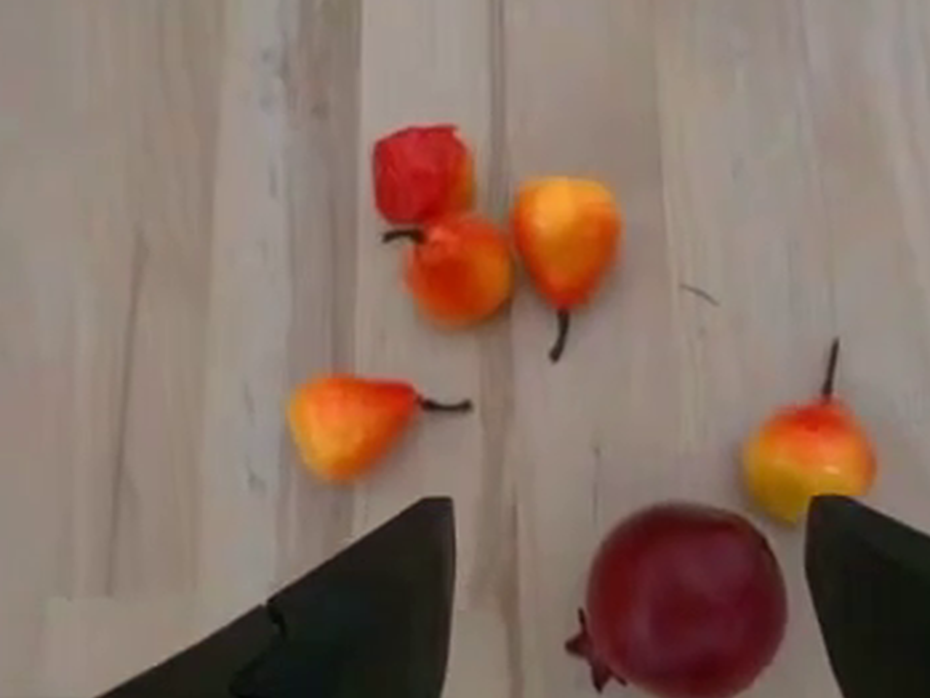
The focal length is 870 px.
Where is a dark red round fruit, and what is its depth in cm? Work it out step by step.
Location: (686, 614)
Edge pixels: (591, 587), (783, 618)
Apparent size = √((783 - 591)² + (618 - 587)²) = 194 px
Actual size ≈ 4.4 cm
Distance = focal length × actual size / apparent size = 870 × 4.4 / 194 = 19.7 cm
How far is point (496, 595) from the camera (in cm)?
23.8
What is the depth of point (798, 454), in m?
0.212
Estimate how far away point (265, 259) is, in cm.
26.6
